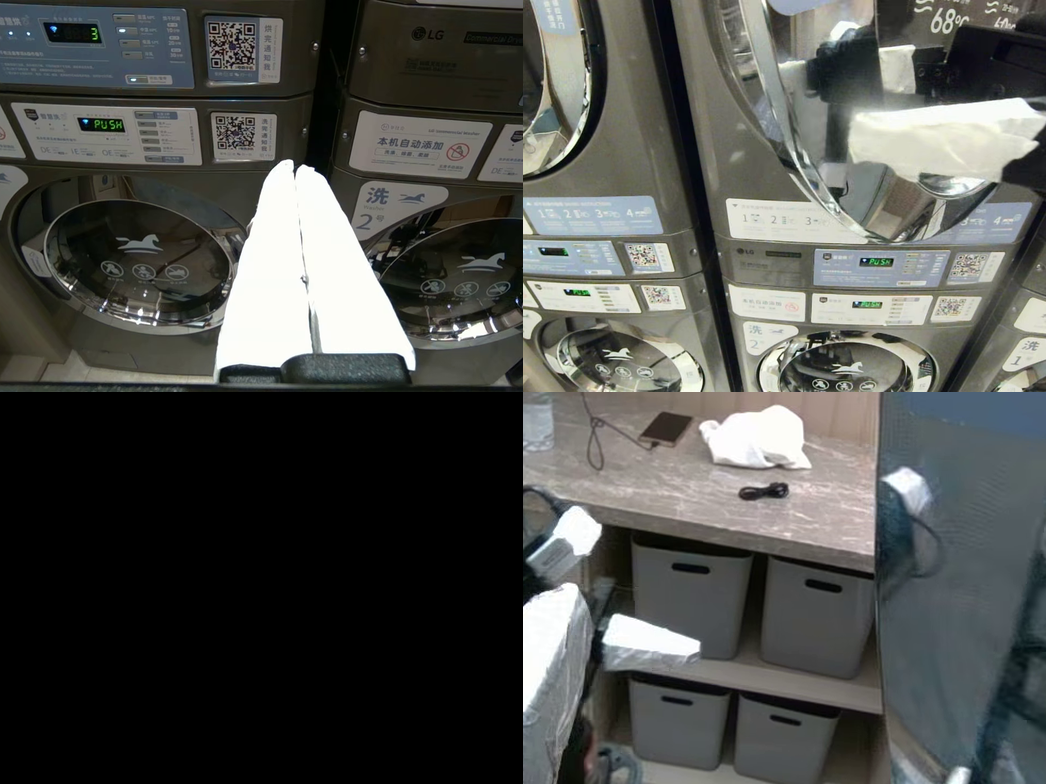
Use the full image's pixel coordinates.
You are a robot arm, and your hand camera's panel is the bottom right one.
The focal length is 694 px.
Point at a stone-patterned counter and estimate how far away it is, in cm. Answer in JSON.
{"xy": [702, 498], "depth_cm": 132.2}
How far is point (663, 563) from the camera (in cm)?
139.7
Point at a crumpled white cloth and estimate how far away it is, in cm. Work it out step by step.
Pixel: (757, 440)
Edge pixels: (708, 453), (804, 434)
Size in pixels = sqrt((804 - 708)^2 + (453 - 434)^2) = 98 px
True size ≈ 21.5 cm
Distance = focal length * true size / size in pixels = 694 * 21.5 / 98 = 152.3 cm
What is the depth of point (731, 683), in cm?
156.3
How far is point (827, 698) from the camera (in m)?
1.57
